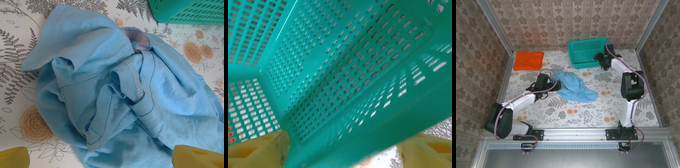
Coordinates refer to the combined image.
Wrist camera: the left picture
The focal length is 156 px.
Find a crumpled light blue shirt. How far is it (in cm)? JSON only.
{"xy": [128, 111], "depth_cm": 16.9}
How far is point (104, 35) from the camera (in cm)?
16.6
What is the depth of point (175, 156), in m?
0.091
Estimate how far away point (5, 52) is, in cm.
17.8
